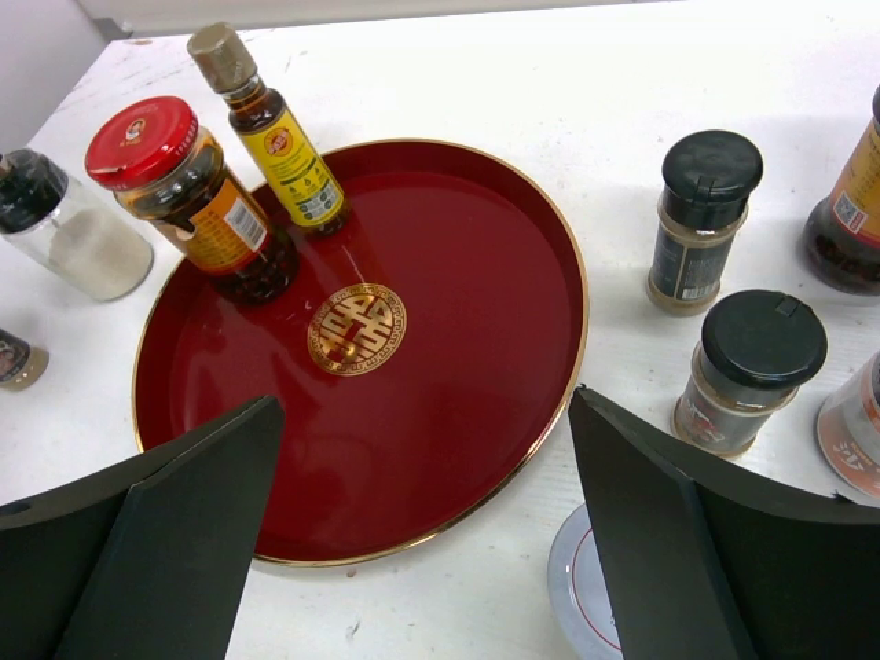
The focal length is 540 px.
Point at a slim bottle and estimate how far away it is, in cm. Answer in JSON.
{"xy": [294, 171], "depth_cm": 35.4}
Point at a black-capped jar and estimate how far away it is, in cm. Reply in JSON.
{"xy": [712, 168], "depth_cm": 23.5}
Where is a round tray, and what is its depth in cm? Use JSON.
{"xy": [450, 282], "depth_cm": 36.1}
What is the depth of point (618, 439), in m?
0.109
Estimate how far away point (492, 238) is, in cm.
37.0
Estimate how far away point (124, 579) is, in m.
0.076
